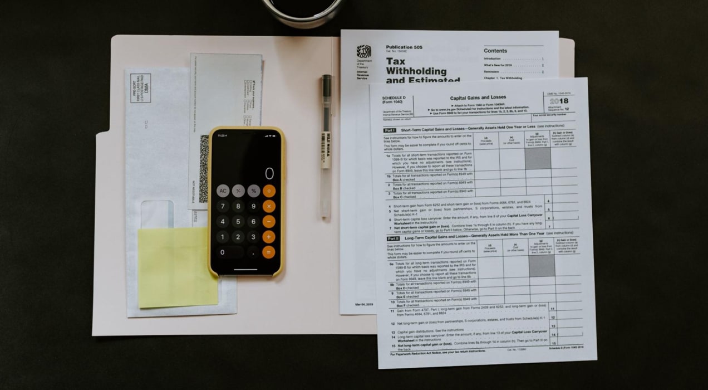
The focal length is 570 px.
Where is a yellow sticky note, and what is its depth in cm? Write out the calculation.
Pixel: (174, 268)
Edge pixels: (150, 229), (196, 304)
Apparent size = sqrt((196 - 150)^2 + (304 - 229)^2) = 88 px
Real size: about 8.6 cm
Depth = focal length * real size / apparent size = 570 * 8.6 / 88 = 55.7 cm
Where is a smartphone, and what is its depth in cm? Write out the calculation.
Pixel: (246, 200)
Edge pixels: (246, 127), (246, 274)
Apparent size = 274 - 127 = 147 px
Real size: about 14.4 cm
Depth = focal length * real size / apparent size = 570 * 14.4 / 147 = 55.8 cm
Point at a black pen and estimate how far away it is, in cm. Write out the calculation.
Pixel: (327, 150)
Edge pixels: (325, 218), (327, 74)
Apparent size = sqrt((327 - 325)^2 + (218 - 74)^2) = 144 px
Real size: about 14.1 cm
Depth = focal length * real size / apparent size = 570 * 14.1 / 144 = 55.8 cm
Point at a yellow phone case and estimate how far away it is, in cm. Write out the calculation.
Pixel: (280, 190)
Edge pixels: (245, 275), (247, 126)
Apparent size = sqrt((247 - 245)^2 + (275 - 126)^2) = 149 px
Real size: about 14.6 cm
Depth = focal length * real size / apparent size = 570 * 14.6 / 149 = 55.9 cm
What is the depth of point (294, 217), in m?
0.570
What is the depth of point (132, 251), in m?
0.564
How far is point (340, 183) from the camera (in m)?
0.569
